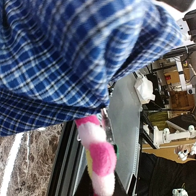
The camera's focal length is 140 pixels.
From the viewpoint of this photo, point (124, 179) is 21 inches away.
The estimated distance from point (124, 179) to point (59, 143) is 16 inches.
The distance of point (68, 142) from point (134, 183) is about 18 inches.
